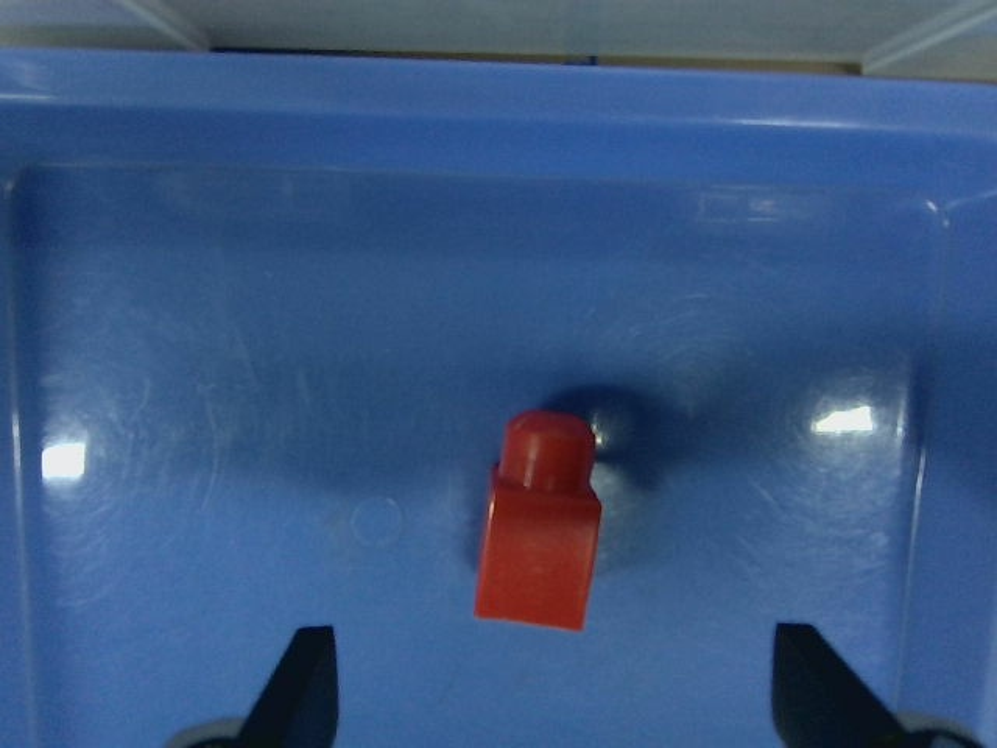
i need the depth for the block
7.5 in
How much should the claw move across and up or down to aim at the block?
Left by 0.1 in and up by 0.6 in
